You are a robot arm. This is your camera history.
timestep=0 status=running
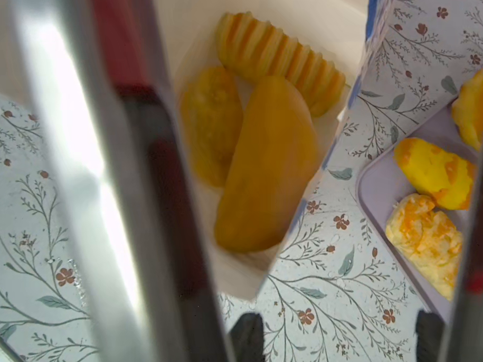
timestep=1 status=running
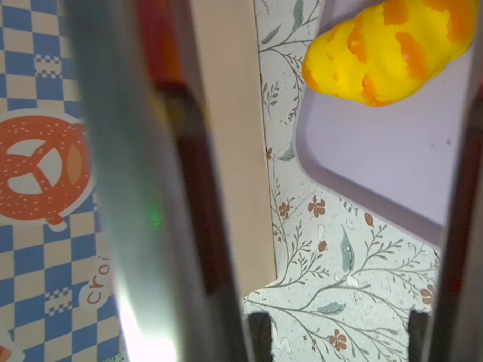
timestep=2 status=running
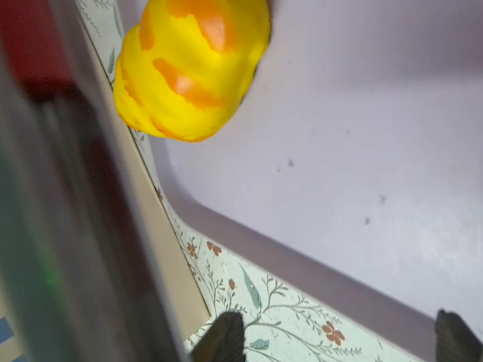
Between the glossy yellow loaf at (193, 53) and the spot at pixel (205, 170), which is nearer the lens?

glossy yellow loaf at (193, 53)

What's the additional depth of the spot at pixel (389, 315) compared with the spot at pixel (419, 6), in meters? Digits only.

0.055

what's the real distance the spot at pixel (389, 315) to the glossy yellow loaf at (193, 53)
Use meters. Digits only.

0.132

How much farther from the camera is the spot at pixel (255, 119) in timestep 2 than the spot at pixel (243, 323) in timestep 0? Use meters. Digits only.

0.086

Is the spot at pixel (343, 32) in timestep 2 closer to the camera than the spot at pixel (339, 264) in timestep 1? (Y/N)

Y

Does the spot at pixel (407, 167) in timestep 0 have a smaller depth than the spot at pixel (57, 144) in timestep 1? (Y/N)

N

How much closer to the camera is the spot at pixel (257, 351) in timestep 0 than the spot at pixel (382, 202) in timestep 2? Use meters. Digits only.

0.041

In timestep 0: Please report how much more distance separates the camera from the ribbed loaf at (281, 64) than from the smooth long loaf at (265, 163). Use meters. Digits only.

0.082

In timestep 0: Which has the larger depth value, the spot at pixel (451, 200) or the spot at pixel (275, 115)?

spot at pixel (451, 200)

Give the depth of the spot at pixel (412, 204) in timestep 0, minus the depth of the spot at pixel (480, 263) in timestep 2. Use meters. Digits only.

0.222

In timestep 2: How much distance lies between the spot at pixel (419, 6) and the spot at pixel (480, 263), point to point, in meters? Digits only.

0.087

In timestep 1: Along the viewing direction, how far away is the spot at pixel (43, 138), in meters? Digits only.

0.218

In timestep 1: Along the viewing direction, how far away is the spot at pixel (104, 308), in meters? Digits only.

0.239

